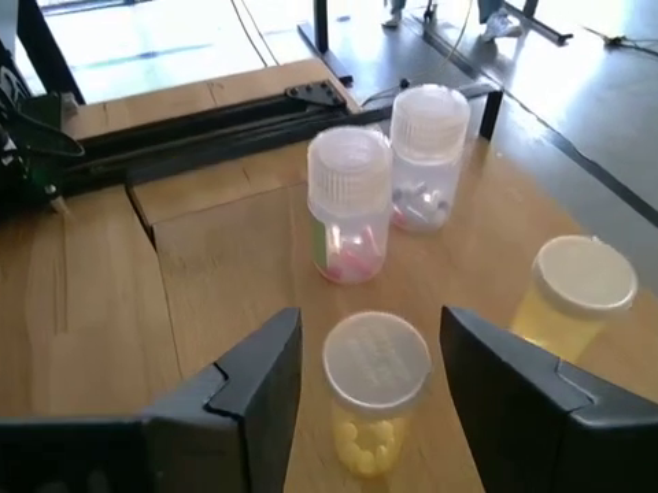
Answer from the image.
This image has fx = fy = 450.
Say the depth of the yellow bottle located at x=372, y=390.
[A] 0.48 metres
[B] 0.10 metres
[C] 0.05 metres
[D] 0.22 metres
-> [B]
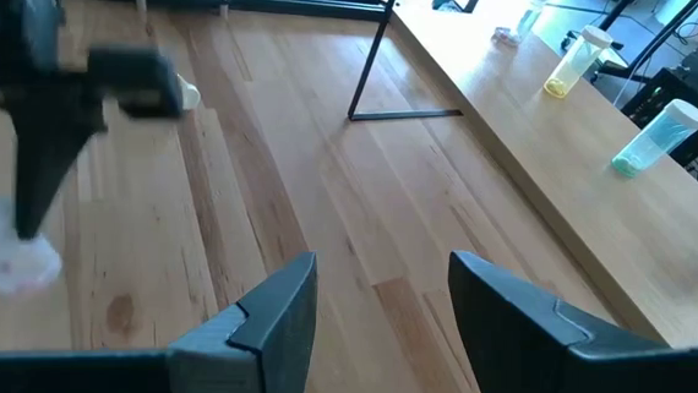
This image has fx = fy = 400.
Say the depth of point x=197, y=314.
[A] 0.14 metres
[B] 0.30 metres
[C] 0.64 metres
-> [B]
